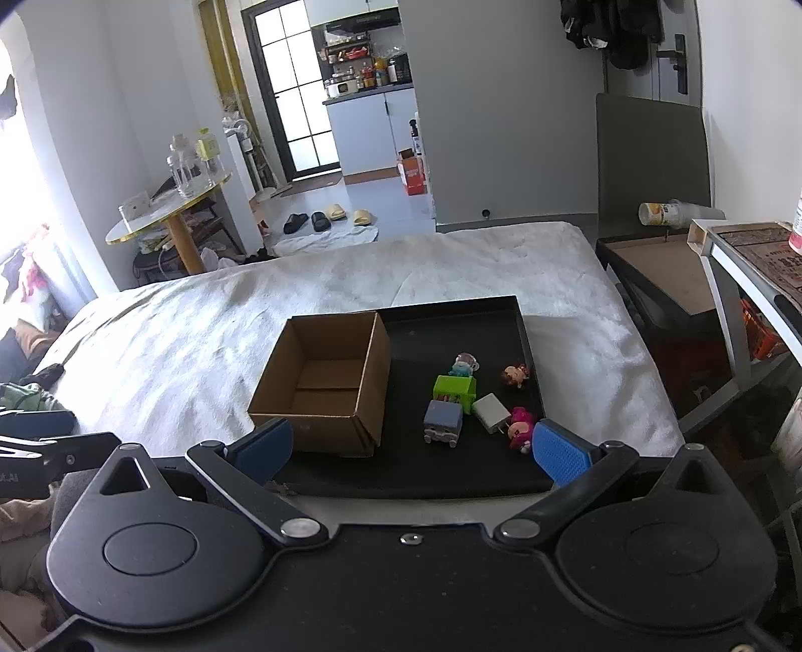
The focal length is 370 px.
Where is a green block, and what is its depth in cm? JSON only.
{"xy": [455, 391], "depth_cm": 48.8}
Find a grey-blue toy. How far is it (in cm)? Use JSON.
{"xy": [442, 422], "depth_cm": 46.1}
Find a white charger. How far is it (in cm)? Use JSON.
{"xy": [492, 412], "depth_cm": 48.8}
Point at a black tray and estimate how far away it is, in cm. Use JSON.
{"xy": [441, 326], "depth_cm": 65.9}
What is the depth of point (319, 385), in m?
0.586
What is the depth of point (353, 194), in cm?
278.3
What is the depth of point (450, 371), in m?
0.566
